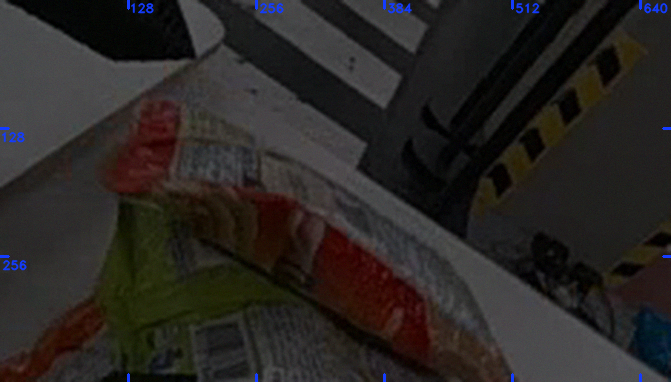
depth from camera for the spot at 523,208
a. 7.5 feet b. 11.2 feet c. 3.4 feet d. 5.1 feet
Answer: a
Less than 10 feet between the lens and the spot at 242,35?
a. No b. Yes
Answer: b
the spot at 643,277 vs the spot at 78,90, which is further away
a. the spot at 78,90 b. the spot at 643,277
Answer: b
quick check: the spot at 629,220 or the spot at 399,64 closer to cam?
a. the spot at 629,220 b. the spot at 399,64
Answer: a
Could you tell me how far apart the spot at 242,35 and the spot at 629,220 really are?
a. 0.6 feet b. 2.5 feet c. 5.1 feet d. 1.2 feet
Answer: c
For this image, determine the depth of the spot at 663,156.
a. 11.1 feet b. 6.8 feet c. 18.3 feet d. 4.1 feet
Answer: b
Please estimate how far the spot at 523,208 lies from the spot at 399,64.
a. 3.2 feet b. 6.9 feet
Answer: a
